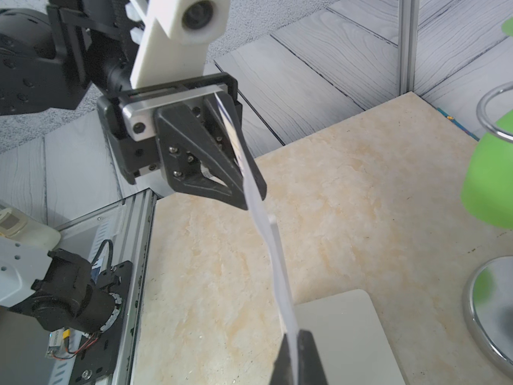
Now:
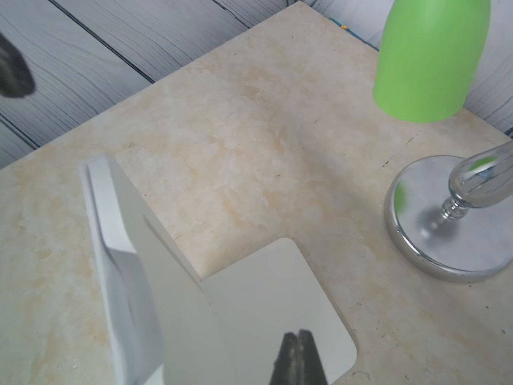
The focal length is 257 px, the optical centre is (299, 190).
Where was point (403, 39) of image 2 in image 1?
[485, 164]
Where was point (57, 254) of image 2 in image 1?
[203, 254]
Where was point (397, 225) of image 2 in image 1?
[473, 312]
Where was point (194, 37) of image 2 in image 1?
[319, 115]
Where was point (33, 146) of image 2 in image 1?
hidden
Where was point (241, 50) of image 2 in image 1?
[353, 128]
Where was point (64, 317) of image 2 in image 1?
[200, 300]
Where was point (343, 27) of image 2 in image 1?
[449, 118]
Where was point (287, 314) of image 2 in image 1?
[356, 358]
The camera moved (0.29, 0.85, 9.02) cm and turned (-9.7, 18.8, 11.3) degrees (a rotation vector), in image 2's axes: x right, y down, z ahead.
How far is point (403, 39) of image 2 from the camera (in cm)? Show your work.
In image 1: (485, 164)
Lens distortion: small, but non-square pixels can throw off triangulation
Depth by eye ≈ 18.4 cm
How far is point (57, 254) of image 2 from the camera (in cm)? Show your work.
In image 1: (203, 254)
Lens distortion: small, but non-square pixels can throw off triangulation
Depth by eye ≈ 34.4 cm
